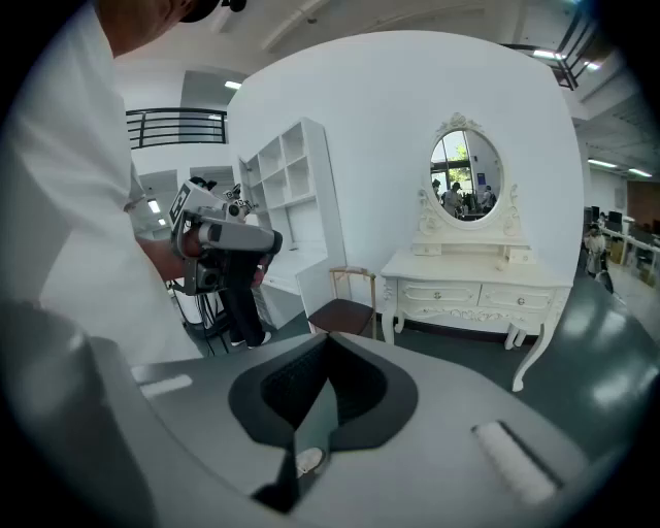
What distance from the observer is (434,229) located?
3.033ft

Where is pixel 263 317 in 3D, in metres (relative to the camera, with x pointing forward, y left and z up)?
(1.763, 0.823, -0.678)

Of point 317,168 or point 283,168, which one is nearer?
point 317,168

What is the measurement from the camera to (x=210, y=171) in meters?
2.06

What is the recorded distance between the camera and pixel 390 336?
3.039 feet

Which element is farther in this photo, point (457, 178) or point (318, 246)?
point (318, 246)

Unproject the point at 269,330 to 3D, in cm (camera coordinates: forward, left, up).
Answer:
(165.5, 70.8, -79.8)

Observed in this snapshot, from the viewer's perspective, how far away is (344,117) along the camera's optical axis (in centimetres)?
100.8

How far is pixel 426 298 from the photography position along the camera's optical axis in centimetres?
70.0

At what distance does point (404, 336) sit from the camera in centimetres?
123.3

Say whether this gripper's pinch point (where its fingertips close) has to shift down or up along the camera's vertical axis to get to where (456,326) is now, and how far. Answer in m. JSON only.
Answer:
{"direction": "down", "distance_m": 0.490}

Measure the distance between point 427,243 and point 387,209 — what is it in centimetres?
41.4

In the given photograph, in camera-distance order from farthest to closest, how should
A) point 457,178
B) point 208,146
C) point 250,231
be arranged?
point 208,146, point 457,178, point 250,231

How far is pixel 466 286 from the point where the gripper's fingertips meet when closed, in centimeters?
79.5

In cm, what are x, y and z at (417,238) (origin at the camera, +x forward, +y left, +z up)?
(98.4, -59.3, 15.9)

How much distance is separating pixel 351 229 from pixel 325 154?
70.7 cm

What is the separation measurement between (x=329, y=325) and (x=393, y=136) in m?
1.41

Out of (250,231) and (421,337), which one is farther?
(421,337)

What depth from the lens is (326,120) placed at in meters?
1.11

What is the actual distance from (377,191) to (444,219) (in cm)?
52.9

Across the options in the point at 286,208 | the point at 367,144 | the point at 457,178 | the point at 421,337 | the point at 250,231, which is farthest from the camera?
the point at 286,208

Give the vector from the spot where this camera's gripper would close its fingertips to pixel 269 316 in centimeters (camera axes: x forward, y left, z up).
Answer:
(149.2, 66.4, -54.5)

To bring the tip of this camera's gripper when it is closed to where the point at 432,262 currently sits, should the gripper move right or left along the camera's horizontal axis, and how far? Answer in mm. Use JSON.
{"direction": "right", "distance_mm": 591}

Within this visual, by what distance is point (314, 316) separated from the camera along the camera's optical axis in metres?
1.16

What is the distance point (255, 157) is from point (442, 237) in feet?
6.43

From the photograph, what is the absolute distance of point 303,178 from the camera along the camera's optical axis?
136.5 centimetres

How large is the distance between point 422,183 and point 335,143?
80.2 centimetres
